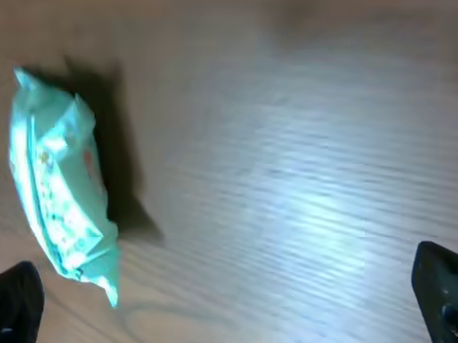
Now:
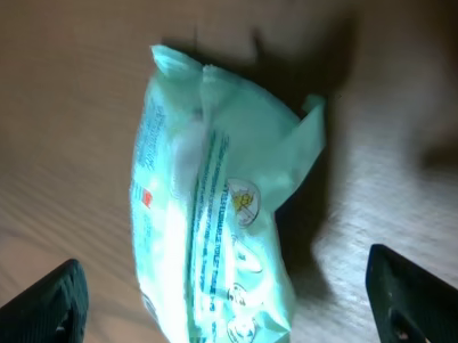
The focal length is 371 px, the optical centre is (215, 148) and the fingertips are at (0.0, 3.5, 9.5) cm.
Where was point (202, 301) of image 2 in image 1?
[50, 225]
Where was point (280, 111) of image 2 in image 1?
[67, 97]
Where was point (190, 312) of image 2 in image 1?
[48, 236]
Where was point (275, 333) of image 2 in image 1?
[95, 238]
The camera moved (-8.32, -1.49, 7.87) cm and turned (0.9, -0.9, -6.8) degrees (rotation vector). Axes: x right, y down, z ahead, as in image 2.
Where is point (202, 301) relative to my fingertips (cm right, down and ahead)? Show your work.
Match in image 1: (50, 225)
Lens distortion: small
Without the rotation = (50, 225) rotated by (-0.9, 0.9, 6.8) degrees = (48, 211)
Shift in x = 48 - 202 = -154 px
Pixels from centre = 48 - 215 = -167 px
Depth = (focal length * move right - pixels from centre * move ahead) / shift = (371 * (-8.32) - (-167) * 7.87) / (-154) = (-3086.72 - (-1314.29)) / (-154) = -1772.43 / (-154) = 11.5 cm
Right of the camera = (x - centre x) * depth / focal length = (202 - 215) * 11.5 / 371 = -0.4 cm
Down from the camera = (y - centre y) * depth / focal length = (301 - 148) * 11.5 / 371 = 4.7 cm
Offset = (right, down, depth) - fingertips = (-0.4, 4.7, 11.5) - (0.0, 3.5, 9.5) = (-0.4, 1.2, 2.0) cm
Would closing now pinch that exact spot? no
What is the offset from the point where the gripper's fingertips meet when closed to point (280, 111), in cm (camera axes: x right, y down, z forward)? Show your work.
Match in image 1: (67, 97)
Lens distortion: small
Without the rotation = (67, 97) rotated by (-0.9, 0.9, 6.8) degrees = (81, 87)
Shift in x = 81 - 280 = -199 px
Pixels from centre = 81 - 215 = -134 px
Depth = (focal length * move right - pixels from centre * move ahead) / shift = (371 * (-8.32) - (-134) * 7.87) / (-199) = (-3086.72 - (-1054.58)) / (-199) = -2032.14 / (-199) = 10.2 cm
Right of the camera = (x - centre x) * depth / focal length = (280 - 215) * 10.2 / 371 = 1.8 cm
Down from the camera = (y - centre y) * depth / focal length = (111 - 148) * 10.2 / 371 = -1.0 cm
Offset = (right, down, depth) - fingertips = (1.8, -1.0, 10.2) - (0.0, 3.5, 9.5) = (1.8, -4.5, 0.7) cm
Would closing now pinch that exact spot? no
